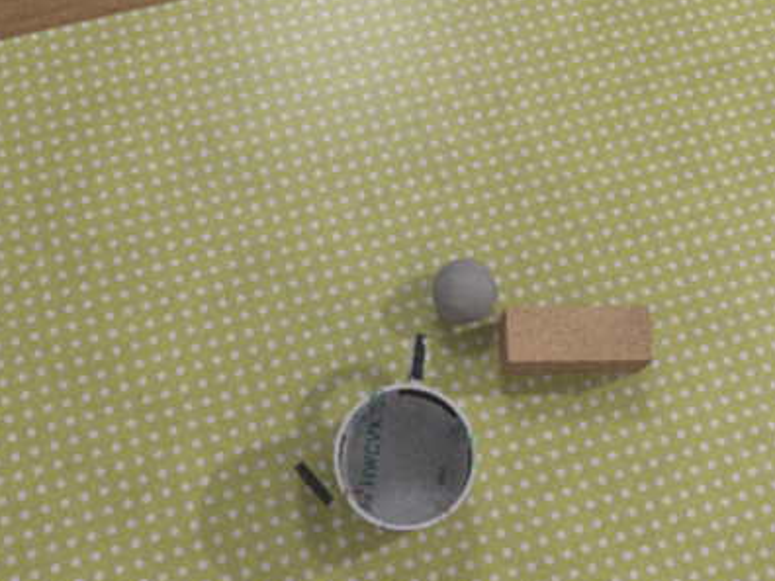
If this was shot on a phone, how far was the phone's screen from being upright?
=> 75°
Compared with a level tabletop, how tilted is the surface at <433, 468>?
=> 0°
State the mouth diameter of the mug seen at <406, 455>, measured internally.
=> 7.7 centimeters
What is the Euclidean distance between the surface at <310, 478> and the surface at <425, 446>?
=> 8.8 centimeters
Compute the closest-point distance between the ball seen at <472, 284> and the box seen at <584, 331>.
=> 0.7 centimeters
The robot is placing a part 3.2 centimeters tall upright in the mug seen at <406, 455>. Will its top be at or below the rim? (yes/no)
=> Yes
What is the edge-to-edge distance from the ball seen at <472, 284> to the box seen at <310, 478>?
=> 12.8 centimeters
